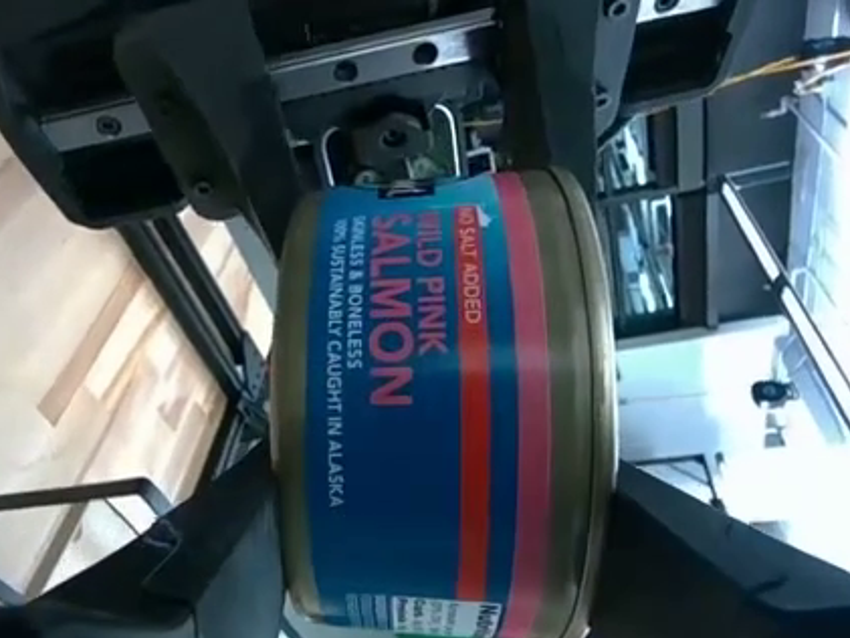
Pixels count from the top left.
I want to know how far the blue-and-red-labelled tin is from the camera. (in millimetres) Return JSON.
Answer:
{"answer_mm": 87}
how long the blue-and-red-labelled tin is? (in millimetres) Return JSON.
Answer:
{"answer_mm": 67}
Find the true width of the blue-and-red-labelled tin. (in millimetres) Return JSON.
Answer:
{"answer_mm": 45}
